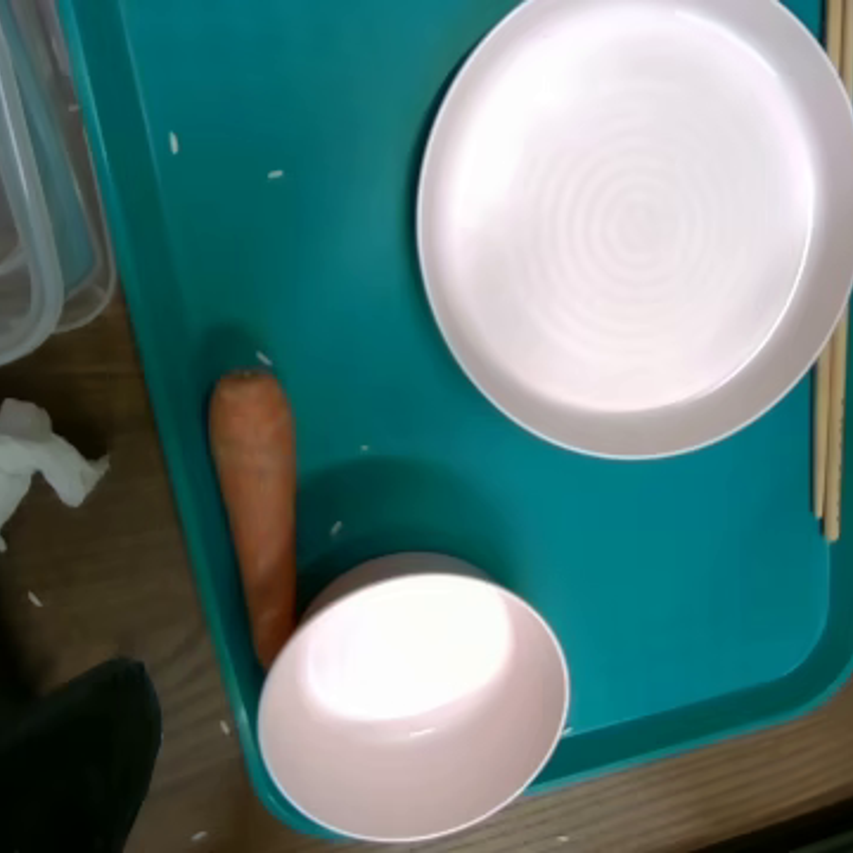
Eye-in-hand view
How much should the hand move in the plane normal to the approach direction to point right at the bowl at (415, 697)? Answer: left by 4.7 cm, then down by 18.2 cm
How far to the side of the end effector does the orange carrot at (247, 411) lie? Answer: left by 9.7 cm
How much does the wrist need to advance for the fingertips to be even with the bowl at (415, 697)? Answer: 18.0 cm
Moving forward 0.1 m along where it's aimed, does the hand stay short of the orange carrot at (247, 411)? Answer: yes
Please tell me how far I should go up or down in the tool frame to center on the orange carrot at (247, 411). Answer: down by 4.1 cm
